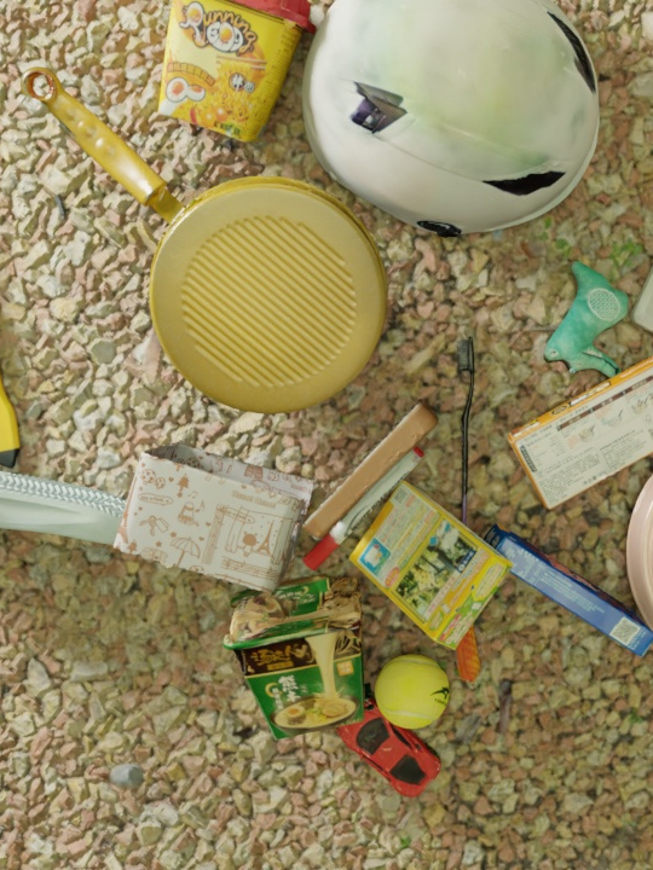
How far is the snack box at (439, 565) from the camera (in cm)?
94.3
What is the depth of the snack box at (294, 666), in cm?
95.4
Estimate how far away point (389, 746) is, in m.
0.985
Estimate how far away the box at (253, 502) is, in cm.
90.4
